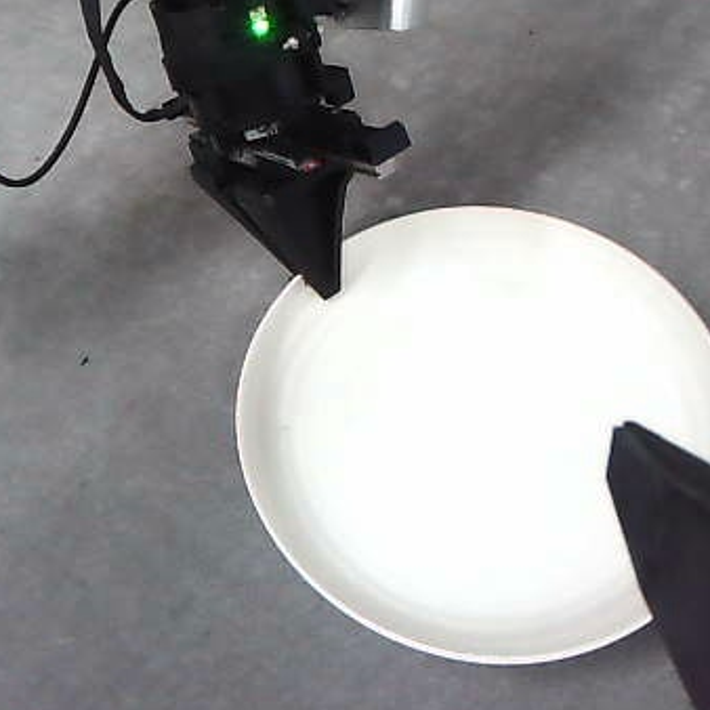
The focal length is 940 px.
If the gripper were to line up with the white plate located at (496, 431), would it shift left or right?
a) left b) right
Answer:
b
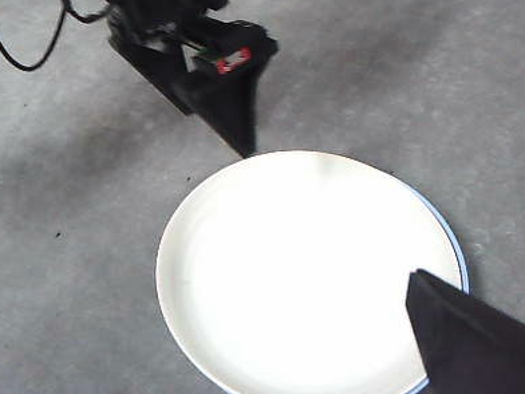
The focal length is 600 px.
If the gripper were to line up with the white plate located at (308, 283), would it shift left or right?
a) right b) left
Answer:
a
